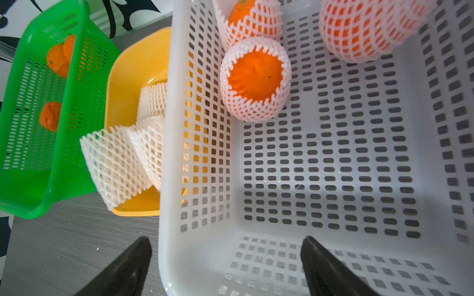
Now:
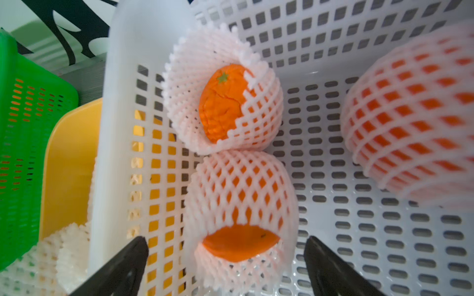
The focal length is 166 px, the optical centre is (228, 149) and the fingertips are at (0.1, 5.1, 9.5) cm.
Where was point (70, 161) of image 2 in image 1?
[122, 89]
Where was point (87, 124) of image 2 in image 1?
[137, 59]
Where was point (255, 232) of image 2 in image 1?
[266, 71]
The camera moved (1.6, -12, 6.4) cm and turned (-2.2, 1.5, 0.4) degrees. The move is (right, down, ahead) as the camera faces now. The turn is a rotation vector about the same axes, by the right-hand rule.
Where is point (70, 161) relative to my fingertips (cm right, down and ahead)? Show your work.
In image 1: (122, 89)
Lens distortion: small, but non-square pixels can throw off triangulation
Estimated depth ≈ 21.7 cm
Right of the camera = (x − centre x) × depth ÷ focal length = (70 − 228) × 21.7 ÷ 166 = -20.7 cm
Down from the camera = (y − centre y) × depth ÷ focal length = (161 − 149) × 21.7 ÷ 166 = 1.6 cm
From the fingertips = (right, down, depth) − fingertips = (-20.7, 1.6, 21.7) − (0.1, 5.1, 9.5) = (-20.8, -3.5, 12.2) cm
Between the fingers? no
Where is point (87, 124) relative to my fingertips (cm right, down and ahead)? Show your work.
In image 1: (137, 59)
Lens distortion: small, but non-square pixels can throw off triangulation
Estimated depth ≈ 20.4 cm
Right of the camera ≈ -17.3 cm
Down from the camera ≈ -2.9 cm
From the fingertips = (right, down, depth) − fingertips = (-17.3, -2.9, 20.4) − (0.1, 5.1, 9.5) = (-17.4, -8.0, 10.9) cm
Between the fingers? no
